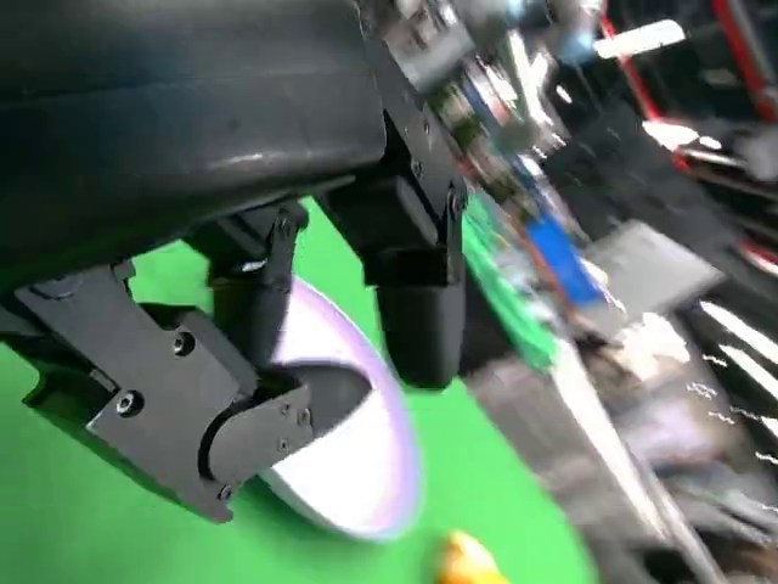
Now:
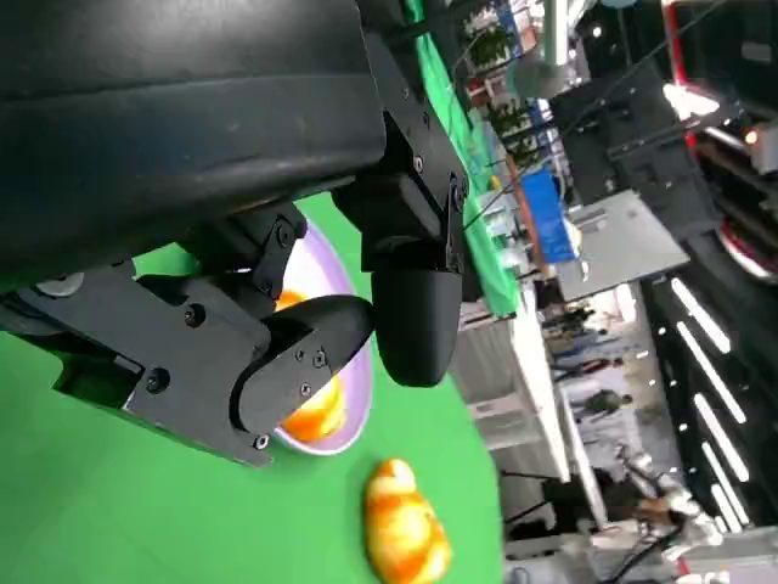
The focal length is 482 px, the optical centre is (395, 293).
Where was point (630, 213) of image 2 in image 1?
[646, 243]
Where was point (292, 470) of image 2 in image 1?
[347, 565]
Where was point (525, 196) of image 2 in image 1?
[538, 248]
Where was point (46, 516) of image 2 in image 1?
out of view
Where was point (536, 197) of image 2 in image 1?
[548, 247]
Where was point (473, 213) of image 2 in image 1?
[490, 272]
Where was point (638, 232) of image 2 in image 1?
[661, 259]
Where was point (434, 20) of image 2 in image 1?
hidden
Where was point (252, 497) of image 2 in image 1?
out of view
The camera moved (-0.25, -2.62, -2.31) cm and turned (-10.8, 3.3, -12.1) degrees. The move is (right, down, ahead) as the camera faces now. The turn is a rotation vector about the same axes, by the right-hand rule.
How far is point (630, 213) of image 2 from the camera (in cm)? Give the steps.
Match in image 1: (646, 243)
Lens distortion: small
Without the rotation = (646, 243) rotated by (10.8, -3.3, 12.1) degrees = (632, 204)
Parallax in y = 204 - 213 = -9 px, too small to triangulate
Estimated depth ≈ 159.2 cm
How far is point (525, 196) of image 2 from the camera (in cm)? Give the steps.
Match in image 1: (538, 248)
Lens distortion: small
Without the rotation = (538, 248) rotated by (10.8, -3.3, 12.1) degrees = (528, 185)
Parallax in y = 185 - 196 = -11 px
Pixels from centre = 185 - 293 = -108 px
Depth = (focal length * move down - pixels from centre * move ahead) / parallax = (482 * (-2.62) - (-108) * (-2.31)) / (-11) = (-1262.84 - 249.48) / (-11) = -1512.32 / (-11) = 137.5 cm
